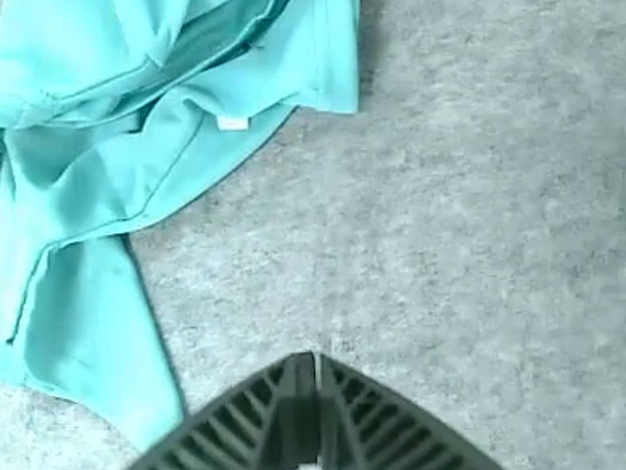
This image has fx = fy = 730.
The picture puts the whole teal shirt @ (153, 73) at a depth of 25.1cm.
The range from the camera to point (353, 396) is 12.2cm.
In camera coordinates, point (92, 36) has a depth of 24.6cm.
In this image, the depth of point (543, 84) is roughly 25.2cm.
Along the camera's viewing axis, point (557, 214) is 24.9cm out.
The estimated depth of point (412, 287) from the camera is 25.7cm.
